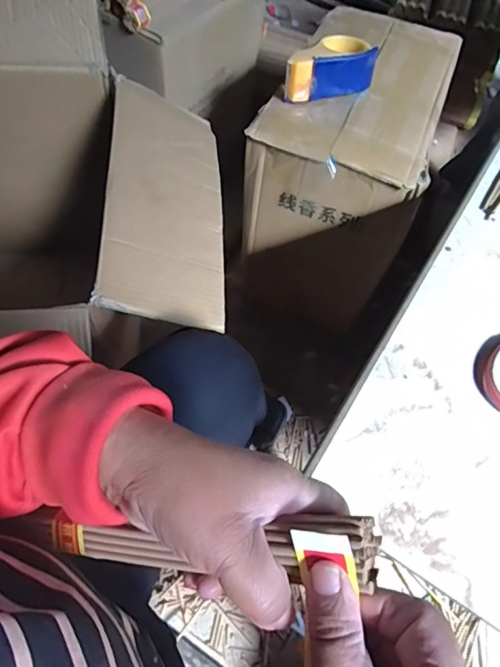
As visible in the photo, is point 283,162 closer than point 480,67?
Yes

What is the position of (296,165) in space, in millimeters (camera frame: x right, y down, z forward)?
(71, -255, 710)

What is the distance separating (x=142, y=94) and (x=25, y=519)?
0.64 metres

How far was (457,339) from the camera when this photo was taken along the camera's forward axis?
49.9cm

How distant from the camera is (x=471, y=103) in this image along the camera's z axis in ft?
4.20

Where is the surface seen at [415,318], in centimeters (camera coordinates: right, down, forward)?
(17.8, -1.6, 50.3)

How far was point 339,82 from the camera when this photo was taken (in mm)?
710

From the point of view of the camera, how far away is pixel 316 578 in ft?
0.64

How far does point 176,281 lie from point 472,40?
1064mm

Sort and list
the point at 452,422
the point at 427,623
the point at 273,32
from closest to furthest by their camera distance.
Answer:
the point at 427,623 < the point at 452,422 < the point at 273,32

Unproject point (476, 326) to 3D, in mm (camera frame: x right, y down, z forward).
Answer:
(246, -7, 509)

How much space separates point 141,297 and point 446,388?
34.0 cm

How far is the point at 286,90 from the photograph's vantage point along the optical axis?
70.3cm

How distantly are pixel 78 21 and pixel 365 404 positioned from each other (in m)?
0.64

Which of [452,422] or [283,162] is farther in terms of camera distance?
[283,162]

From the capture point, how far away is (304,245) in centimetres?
95.2

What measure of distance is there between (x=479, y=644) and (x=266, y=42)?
4.859 feet

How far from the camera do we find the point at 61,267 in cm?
99.4

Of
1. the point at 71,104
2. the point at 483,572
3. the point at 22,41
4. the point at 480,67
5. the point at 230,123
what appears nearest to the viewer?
the point at 483,572

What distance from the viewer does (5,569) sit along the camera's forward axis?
211 mm

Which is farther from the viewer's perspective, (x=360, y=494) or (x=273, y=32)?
(x=273, y=32)

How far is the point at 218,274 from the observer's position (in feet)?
1.97

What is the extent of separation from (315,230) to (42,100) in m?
0.47
